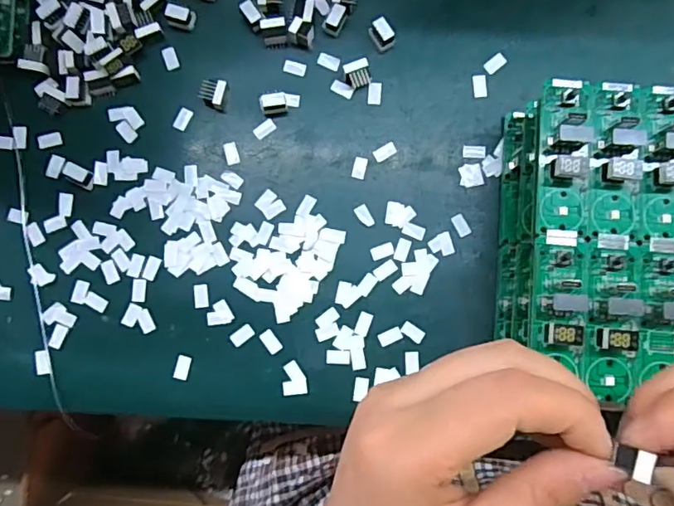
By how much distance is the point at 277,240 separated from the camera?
272 millimetres

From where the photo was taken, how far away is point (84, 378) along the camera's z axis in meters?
0.264

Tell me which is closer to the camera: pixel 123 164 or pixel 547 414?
pixel 547 414

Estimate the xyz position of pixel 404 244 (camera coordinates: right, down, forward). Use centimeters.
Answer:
(3.4, -0.4, 27.2)

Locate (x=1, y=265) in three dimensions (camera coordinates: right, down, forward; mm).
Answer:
(-166, 6, 269)

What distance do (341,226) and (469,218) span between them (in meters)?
0.065

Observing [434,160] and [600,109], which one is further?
[434,160]

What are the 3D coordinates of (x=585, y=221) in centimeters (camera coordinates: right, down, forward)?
(10.5, -1.3, 22.9)

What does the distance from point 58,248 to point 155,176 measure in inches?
2.35

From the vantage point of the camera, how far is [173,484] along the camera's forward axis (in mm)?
838

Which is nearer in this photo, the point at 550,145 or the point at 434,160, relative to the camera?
the point at 550,145

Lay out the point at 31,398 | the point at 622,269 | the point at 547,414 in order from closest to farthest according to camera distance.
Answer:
the point at 547,414 → the point at 622,269 → the point at 31,398

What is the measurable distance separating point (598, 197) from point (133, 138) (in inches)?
8.79

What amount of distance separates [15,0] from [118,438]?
74.9 centimetres

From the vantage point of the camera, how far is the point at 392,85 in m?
0.279

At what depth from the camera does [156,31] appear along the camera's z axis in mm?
279

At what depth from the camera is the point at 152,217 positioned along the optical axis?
0.272 m

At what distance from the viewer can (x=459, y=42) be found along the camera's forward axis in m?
0.280

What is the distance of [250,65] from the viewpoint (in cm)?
28.2

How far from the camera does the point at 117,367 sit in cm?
26.3

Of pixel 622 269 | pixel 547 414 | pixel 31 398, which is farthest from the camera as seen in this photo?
pixel 31 398

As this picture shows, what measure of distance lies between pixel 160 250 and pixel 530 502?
7.77 inches

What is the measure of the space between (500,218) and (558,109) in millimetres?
59
